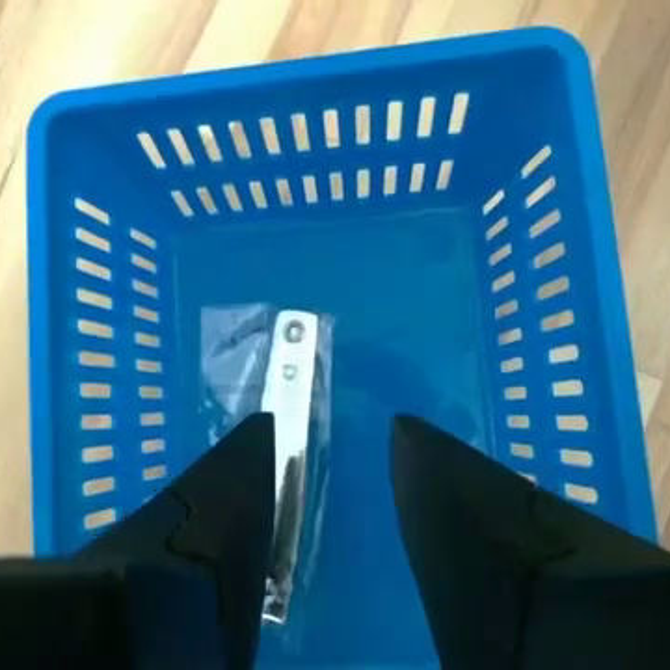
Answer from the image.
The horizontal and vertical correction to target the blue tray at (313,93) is 0.4 cm left and 6.1 cm up.
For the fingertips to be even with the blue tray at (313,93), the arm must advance 3.5 cm.
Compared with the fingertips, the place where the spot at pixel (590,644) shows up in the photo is lower.
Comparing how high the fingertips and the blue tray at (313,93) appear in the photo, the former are lower.
